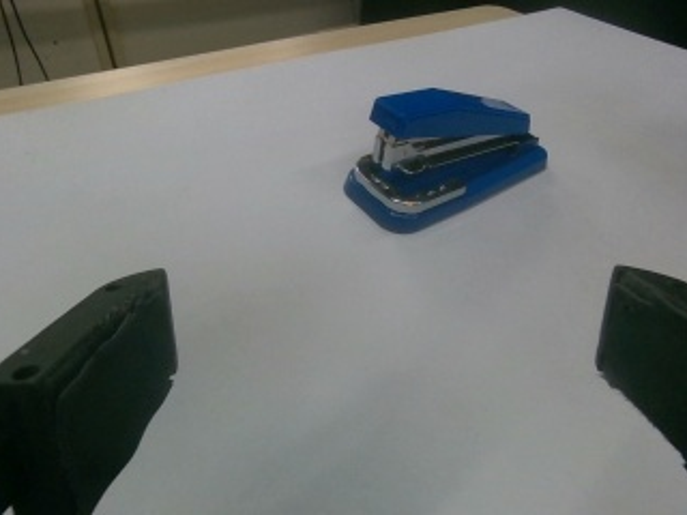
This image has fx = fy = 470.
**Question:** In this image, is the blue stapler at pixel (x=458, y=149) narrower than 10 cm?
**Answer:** Yes.

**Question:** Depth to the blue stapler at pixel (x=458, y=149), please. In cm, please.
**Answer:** About 26.7 cm.

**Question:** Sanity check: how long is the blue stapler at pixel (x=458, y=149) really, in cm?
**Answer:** About 11.0 cm.

